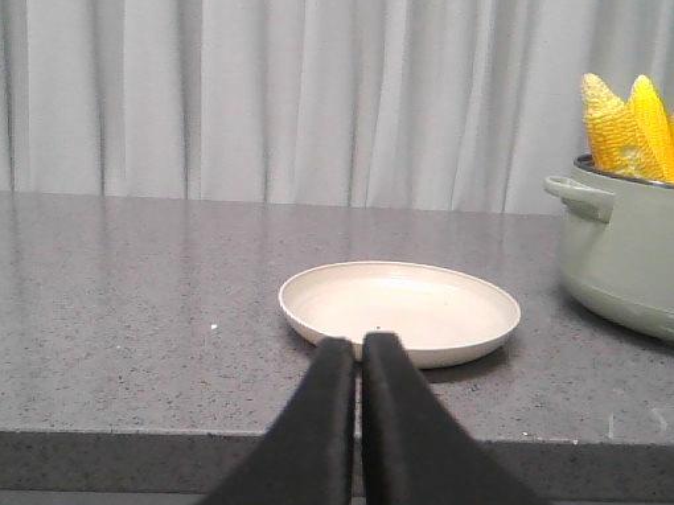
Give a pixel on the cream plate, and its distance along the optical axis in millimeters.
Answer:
(399, 308), 566 millimeters

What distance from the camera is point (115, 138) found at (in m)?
0.982

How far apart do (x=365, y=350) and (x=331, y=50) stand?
87.6 cm

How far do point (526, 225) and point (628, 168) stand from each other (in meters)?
0.384

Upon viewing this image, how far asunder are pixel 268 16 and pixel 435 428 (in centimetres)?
92.9

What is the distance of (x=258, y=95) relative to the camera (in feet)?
3.120

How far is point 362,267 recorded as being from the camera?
61.7 cm

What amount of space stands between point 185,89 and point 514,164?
50.3cm

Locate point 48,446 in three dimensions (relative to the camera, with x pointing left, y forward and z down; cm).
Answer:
(16.5, 39.0, 11.0)

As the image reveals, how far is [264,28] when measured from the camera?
933 millimetres

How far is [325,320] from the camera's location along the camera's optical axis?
52.9 cm

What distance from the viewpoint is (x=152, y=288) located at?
613 mm

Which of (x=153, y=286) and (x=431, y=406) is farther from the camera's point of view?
(x=153, y=286)

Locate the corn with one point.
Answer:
[648, 128]

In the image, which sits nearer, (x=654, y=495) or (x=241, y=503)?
(x=241, y=503)

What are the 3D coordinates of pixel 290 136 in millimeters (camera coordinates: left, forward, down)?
(70, 974, -173)

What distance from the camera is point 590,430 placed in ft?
1.337

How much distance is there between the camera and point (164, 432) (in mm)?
390

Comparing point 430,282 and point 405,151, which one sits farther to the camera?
point 405,151
